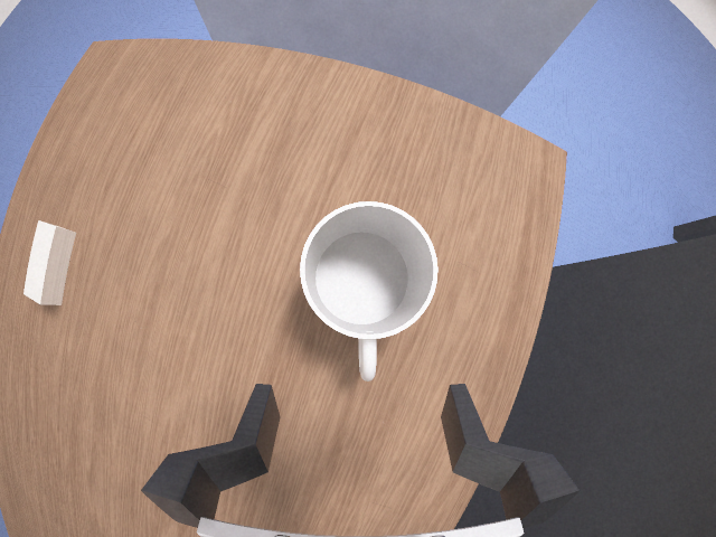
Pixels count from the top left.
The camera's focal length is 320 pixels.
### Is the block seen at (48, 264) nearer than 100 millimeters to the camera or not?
No.

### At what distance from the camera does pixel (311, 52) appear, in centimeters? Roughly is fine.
63 centimeters.

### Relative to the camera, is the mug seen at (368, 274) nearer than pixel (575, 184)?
Yes.

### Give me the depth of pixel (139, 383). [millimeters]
267 millimeters.

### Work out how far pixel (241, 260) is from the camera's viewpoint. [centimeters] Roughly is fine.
29 centimeters.

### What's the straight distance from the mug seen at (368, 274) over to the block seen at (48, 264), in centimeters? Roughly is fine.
36 centimeters.

